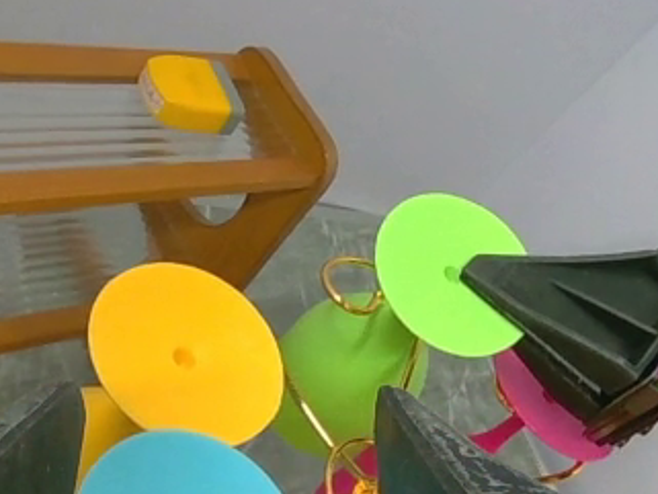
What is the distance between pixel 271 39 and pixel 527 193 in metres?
0.425

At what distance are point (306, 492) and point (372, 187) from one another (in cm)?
42.3

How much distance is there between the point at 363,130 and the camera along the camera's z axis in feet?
2.983

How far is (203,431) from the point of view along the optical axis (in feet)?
0.868

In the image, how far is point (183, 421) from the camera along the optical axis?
0.263 metres

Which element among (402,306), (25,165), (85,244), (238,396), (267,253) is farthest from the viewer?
(85,244)

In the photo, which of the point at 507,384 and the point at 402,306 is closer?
the point at 402,306

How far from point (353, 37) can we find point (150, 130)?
1.318 feet

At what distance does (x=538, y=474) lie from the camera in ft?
2.983

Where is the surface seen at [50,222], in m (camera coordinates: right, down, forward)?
(-0.204, -0.018, 0.576)

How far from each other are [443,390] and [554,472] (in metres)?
0.168

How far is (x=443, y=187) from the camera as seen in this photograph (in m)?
1.051

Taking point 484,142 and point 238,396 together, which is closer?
point 238,396

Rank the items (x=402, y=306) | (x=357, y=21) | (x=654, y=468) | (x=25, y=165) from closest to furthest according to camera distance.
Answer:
(x=402, y=306)
(x=25, y=165)
(x=357, y=21)
(x=654, y=468)

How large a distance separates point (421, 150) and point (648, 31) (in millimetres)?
274

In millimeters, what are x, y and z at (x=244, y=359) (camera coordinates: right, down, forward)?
(-31, 42, 293)

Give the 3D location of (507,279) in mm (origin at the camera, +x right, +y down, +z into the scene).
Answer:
(74, 14, 343)

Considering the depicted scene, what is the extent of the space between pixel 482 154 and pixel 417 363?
65.9 centimetres

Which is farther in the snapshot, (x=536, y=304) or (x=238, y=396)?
(x=536, y=304)

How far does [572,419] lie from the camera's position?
382 mm

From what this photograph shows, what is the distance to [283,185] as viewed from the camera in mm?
472

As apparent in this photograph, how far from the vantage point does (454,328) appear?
33.1 cm

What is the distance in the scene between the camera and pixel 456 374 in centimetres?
93.5
